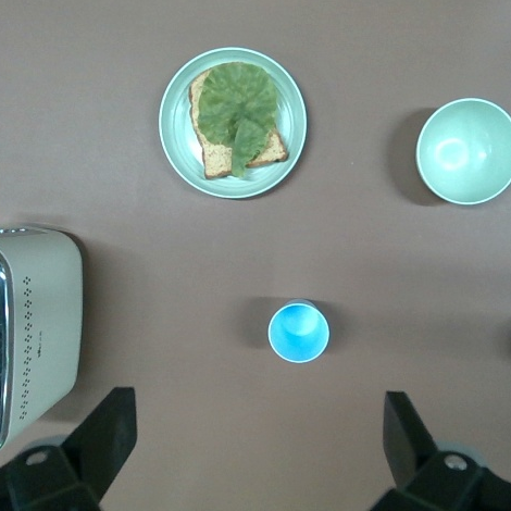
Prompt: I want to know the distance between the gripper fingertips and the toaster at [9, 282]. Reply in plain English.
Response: Straight-line range from the fingertips to the toaster at [9, 282]: 39.6 cm.

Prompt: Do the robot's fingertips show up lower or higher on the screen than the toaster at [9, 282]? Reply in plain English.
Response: In the photo, the robot's fingertips appear lower than the toaster at [9, 282].

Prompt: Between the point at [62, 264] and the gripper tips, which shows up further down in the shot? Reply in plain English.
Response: The gripper tips are further down in the shot.

